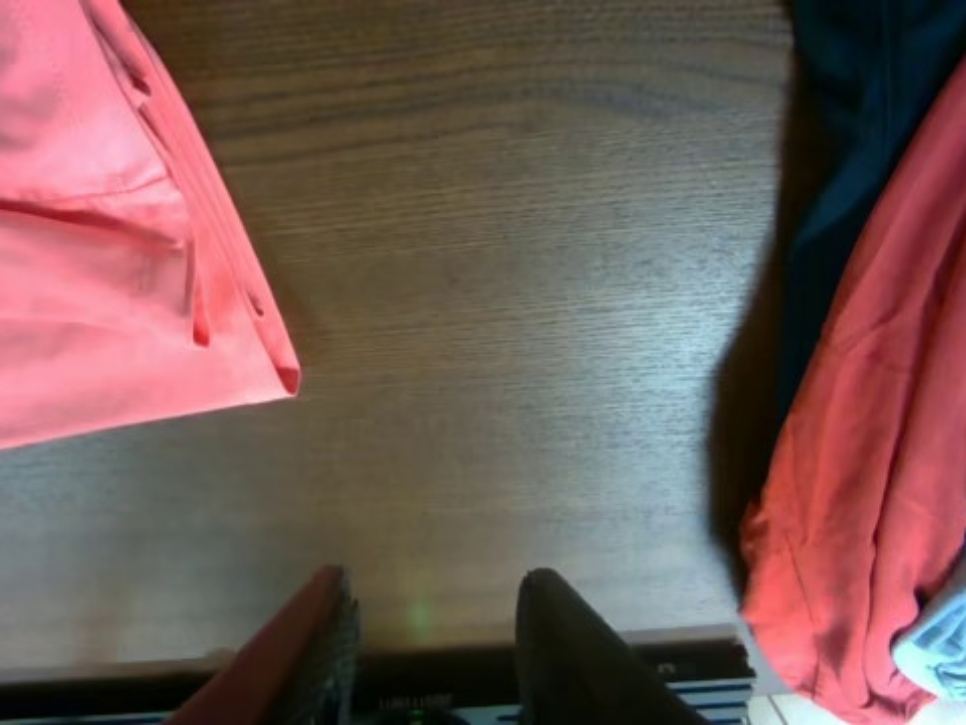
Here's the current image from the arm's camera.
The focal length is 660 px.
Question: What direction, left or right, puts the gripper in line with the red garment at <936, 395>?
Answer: I'd say right.

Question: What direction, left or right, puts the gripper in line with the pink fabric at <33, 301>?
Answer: I'd say left.

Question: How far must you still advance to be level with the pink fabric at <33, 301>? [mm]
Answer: 174mm more.

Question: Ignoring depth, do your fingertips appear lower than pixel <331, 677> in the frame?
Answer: No.

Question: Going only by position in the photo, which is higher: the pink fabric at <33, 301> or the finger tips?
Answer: The pink fabric at <33, 301> is higher in the photo.

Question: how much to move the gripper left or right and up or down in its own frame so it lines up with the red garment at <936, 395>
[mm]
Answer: Move the gripper 177mm right and 35mm down.

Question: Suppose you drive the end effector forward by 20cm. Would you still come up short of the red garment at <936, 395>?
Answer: No

